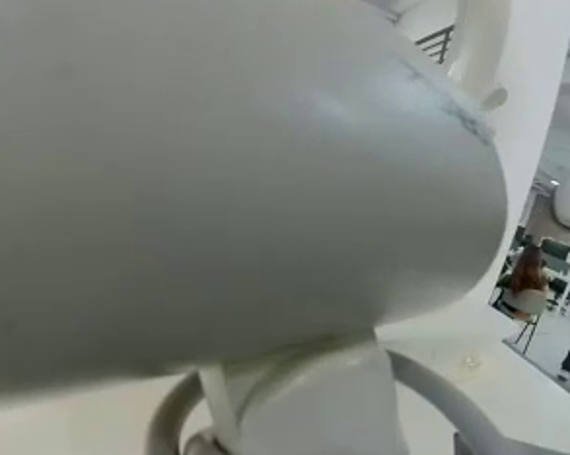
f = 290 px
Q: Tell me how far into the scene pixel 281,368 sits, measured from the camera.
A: 70 mm
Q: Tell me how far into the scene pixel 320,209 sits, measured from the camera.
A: 59 mm
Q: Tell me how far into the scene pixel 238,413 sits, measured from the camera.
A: 66 mm
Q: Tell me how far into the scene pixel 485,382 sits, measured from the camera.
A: 304 mm
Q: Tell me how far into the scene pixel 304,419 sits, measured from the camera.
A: 63 mm
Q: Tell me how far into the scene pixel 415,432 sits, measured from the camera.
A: 226 mm
